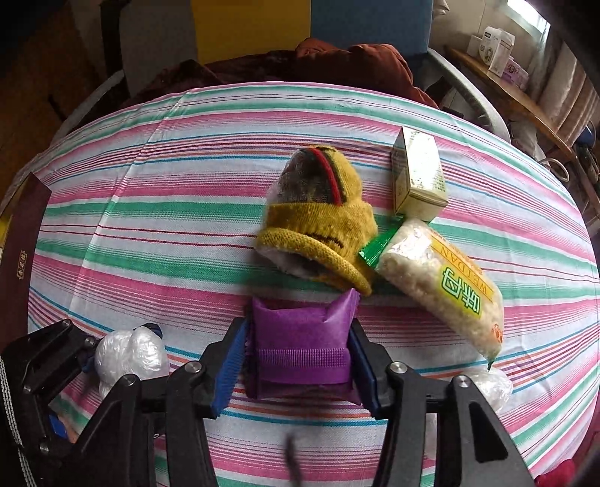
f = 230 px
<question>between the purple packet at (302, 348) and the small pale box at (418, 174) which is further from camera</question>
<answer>small pale box</answer>
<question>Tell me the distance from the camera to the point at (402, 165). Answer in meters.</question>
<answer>0.142</answer>
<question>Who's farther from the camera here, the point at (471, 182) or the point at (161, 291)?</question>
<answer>point at (471, 182)</answer>
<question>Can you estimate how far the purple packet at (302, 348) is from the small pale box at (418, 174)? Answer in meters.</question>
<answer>0.128</answer>
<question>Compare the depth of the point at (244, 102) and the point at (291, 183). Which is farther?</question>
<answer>point at (244, 102)</answer>
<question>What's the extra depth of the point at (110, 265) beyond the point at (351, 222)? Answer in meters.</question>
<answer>0.025</answer>
